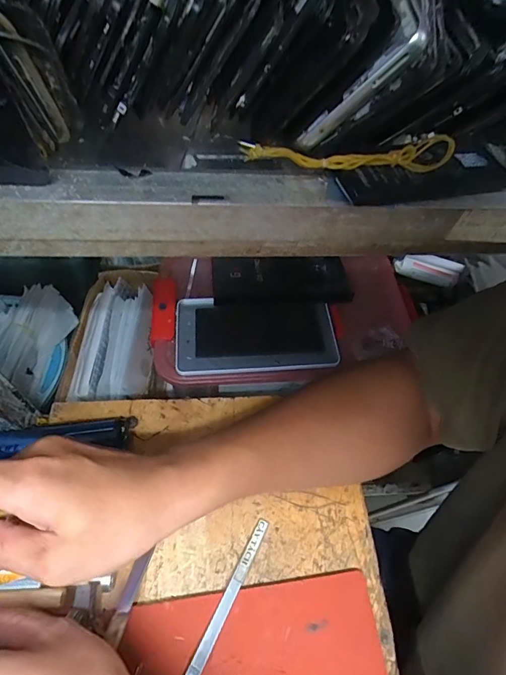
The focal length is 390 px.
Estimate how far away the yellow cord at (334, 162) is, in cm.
20.7
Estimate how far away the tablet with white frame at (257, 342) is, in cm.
45.5
